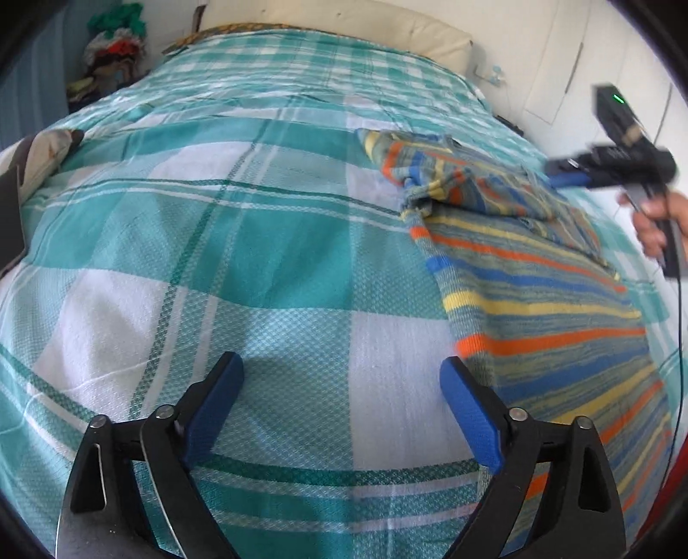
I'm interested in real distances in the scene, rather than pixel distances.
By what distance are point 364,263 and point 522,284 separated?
0.12 m

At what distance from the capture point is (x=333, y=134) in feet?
0.87

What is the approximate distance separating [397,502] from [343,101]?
55.0cm

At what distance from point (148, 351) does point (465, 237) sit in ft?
0.68

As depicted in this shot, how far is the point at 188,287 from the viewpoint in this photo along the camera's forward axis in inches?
4.49

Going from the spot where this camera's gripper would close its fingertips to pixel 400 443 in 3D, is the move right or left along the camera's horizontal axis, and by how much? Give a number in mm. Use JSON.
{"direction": "right", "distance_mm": 24}

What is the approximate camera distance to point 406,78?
2.949ft

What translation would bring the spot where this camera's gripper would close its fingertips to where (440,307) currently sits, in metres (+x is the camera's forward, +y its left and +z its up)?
(0.007, -0.055, 0.023)

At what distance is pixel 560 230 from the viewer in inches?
9.65

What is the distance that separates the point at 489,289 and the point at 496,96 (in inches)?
82.57

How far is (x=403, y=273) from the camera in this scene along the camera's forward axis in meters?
0.15

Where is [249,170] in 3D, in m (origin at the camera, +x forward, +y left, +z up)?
(0.190, 0.072, 0.092)

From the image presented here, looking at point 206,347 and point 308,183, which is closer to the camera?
point 206,347

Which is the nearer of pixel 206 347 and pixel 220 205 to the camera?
pixel 206 347

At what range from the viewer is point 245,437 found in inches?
3.16

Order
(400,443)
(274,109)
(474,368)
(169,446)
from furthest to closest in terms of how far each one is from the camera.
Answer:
(274,109) → (474,368) → (400,443) → (169,446)

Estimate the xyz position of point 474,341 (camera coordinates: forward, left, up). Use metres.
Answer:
(0.117, -0.066, -0.027)

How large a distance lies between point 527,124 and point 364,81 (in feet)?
5.00

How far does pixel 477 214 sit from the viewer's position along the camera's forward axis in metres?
0.21

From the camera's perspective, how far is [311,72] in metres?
0.75

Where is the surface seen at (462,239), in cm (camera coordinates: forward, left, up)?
(17.9, -9.1, 3.4)

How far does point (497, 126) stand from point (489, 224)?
91.2 cm

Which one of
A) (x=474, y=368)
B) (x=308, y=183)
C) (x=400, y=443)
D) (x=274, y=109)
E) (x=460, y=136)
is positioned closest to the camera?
(x=400, y=443)

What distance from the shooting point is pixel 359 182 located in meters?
0.21

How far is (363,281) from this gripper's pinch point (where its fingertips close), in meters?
0.04

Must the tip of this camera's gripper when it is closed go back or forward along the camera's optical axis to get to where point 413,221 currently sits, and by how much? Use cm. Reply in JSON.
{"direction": "forward", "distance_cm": 4.4}
